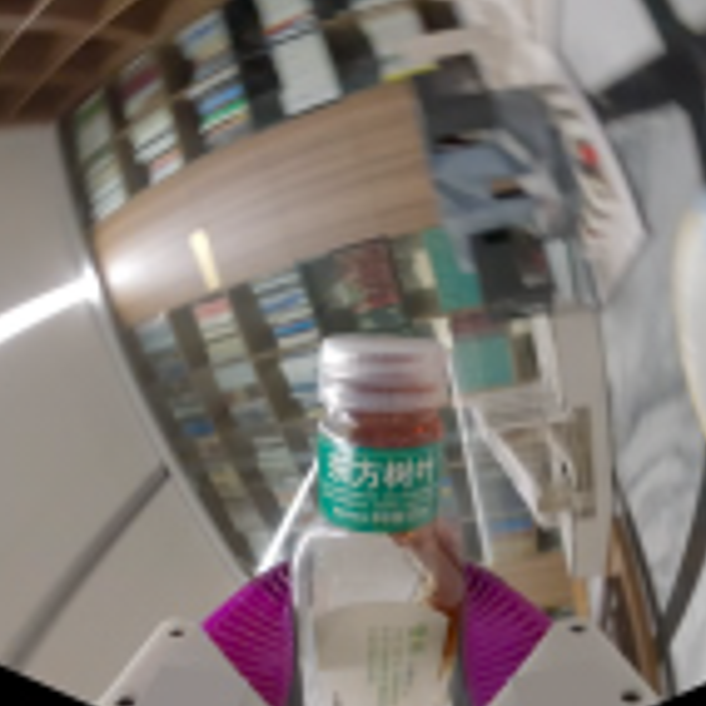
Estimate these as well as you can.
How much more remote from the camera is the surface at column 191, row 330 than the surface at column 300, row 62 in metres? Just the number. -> 0.75
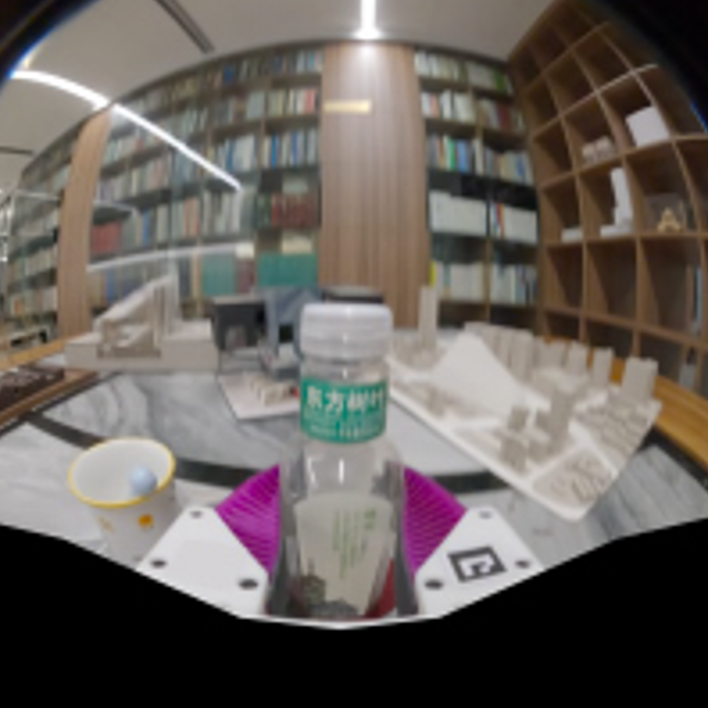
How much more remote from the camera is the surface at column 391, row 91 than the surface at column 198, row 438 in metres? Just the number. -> 1.35
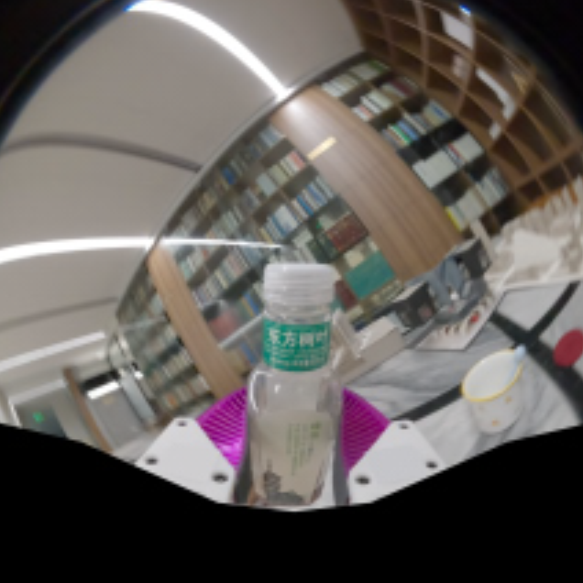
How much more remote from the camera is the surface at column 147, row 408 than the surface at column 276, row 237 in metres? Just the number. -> 2.24
